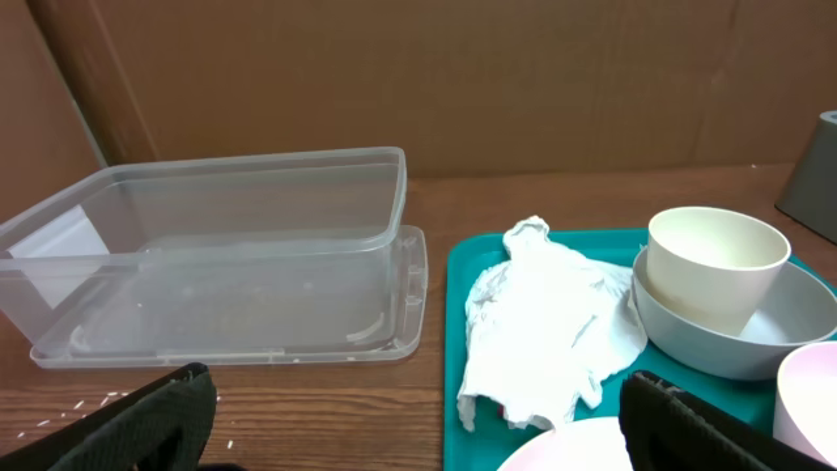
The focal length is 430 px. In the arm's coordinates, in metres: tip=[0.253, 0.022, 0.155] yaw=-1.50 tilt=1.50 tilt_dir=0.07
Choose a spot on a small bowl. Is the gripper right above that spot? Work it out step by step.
Small bowl: at (791, 322)
Spot straight below the gripper: below the image
Offset right in the image ~ 0.256 m
Offset up in the image ~ 0.160 m
Image right, in the arm's axes = (cos(yaw), sin(yaw)) = (cos(-1.50), sin(-1.50)) = (0.071, -0.997)
Image up, in the arm's axes = (-sin(yaw), cos(yaw)) = (0.997, 0.071)
Move = offset right * image right + offset up * image up = 0.256 * (0.071, -0.997) + 0.160 * (0.997, 0.071) = (0.178, -0.244) m
Goal = tip + move = (0.253, 0.022) + (0.178, -0.244) = (0.431, -0.222) m
Distance to move = sqrt(0.178**2 + (-0.244)**2) = 0.302 m
Lined up (within 0.02 m)? 0.302 >= 0.02, so no
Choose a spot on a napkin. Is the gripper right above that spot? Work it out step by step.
Napkin: at (556, 332)
Spot straight below the gripper: below the image
Offset right in the image ~ 0.091 m
Offset up in the image ~ 0.162 m
Image right, in the arm's axes = (cos(yaw), sin(yaw)) = (cos(-1.50), sin(-1.50)) = (0.071, -0.997)
Image up, in the arm's axes = (-sin(yaw), cos(yaw)) = (0.997, 0.071)
Move = offset right * image right + offset up * image up = 0.091 * (0.071, -0.997) + 0.162 * (0.997, 0.071) = (0.168, -0.079) m
Goal = tip + move = (0.253, 0.022) + (0.168, -0.079) = (0.421, -0.057) m
Distance to move = sqrt(0.168**2 + (-0.079)**2) = 0.186 m
Lined up (within 0.02 m)? 0.186 >= 0.02, so no
